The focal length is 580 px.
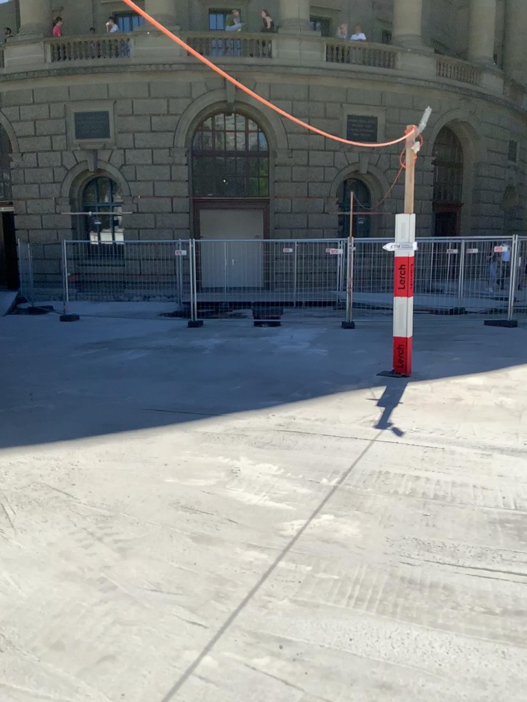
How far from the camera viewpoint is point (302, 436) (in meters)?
4.75

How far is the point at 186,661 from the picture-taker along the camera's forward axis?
2.12 meters

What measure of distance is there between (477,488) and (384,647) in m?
1.75

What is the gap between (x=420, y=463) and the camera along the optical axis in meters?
4.08

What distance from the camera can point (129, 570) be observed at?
270 cm

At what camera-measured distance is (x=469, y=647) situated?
2188 millimetres

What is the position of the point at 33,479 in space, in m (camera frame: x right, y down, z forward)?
(-1.49, 0.84, 3.74)

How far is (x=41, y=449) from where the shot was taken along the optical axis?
4270mm

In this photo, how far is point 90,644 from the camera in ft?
7.14

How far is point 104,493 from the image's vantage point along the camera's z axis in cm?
358

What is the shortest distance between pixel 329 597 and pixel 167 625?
0.70 meters

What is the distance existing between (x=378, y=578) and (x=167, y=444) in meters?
2.25

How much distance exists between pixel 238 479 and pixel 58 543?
1255 millimetres

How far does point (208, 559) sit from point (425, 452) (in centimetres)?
208

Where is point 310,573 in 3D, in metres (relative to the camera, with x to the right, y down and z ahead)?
(0.21, 1.04, 2.71)

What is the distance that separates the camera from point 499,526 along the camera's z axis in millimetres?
3182

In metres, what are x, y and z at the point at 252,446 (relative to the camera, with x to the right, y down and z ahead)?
(-0.09, 0.75, 4.48)

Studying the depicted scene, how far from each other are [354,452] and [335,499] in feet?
2.77
